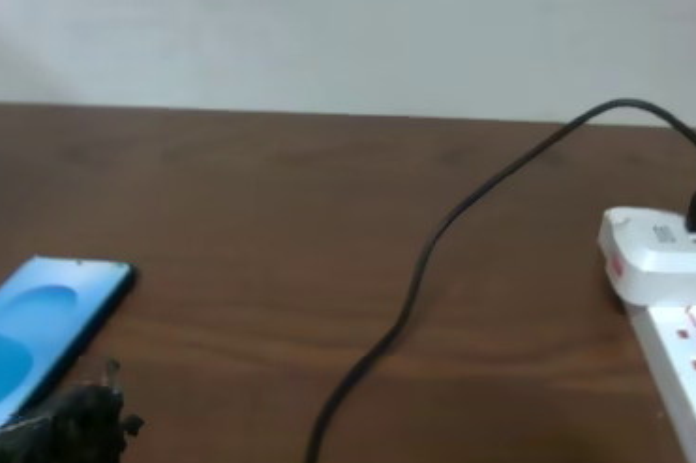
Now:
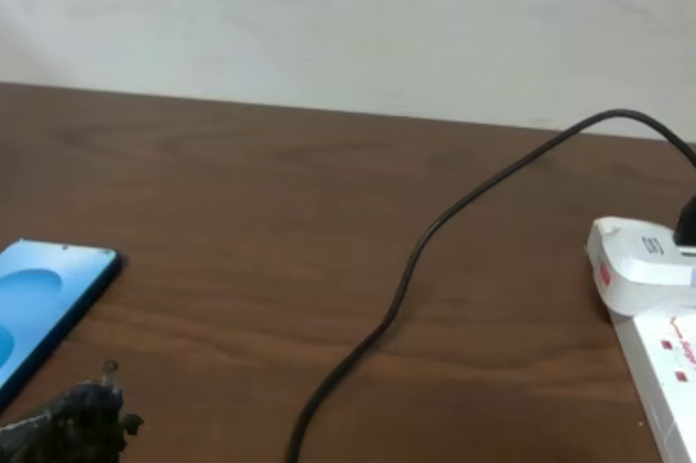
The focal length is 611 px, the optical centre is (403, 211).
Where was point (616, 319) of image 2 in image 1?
[630, 310]
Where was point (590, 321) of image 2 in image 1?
[604, 313]
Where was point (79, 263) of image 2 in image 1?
[93, 277]
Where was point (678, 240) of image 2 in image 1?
[689, 228]
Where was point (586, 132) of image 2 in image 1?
[591, 122]
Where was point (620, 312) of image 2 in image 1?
[633, 302]
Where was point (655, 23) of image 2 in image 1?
[657, 10]
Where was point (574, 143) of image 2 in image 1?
[580, 134]
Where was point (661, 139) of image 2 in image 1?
[666, 126]
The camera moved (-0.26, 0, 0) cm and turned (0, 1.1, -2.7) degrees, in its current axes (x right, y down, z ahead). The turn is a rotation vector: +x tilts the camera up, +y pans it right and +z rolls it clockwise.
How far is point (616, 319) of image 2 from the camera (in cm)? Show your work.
In image 1: (630, 310)
Lens distortion: small
With the camera's turn undone = (630, 310) rotated by (0, -1.1, 2.7) degrees = (612, 320)
Parallax in x = 612 - 616 = -4 px, too small to triangulate
Estimated depth ≈ 36.1 cm
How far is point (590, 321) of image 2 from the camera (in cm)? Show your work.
In image 1: (604, 313)
Lens distortion: small
With the camera's turn undone = (604, 313) rotated by (0, -1.1, 2.7) degrees = (586, 321)
Parallax in x = 586 - 590 = -4 px, too small to triangulate
Estimated depth ≈ 37.0 cm
